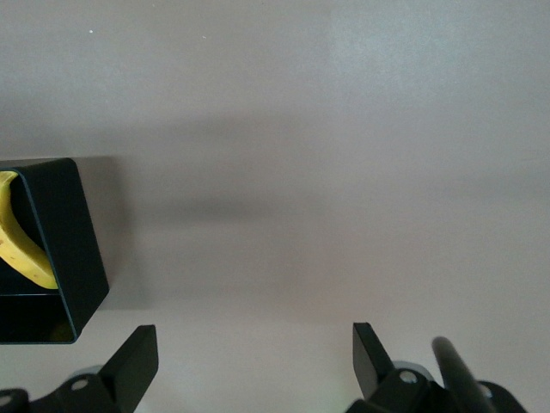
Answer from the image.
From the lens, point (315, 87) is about 40.9 centimetres away.
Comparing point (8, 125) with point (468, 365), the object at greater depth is point (468, 365).
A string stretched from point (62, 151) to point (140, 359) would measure 43.3 centimetres.
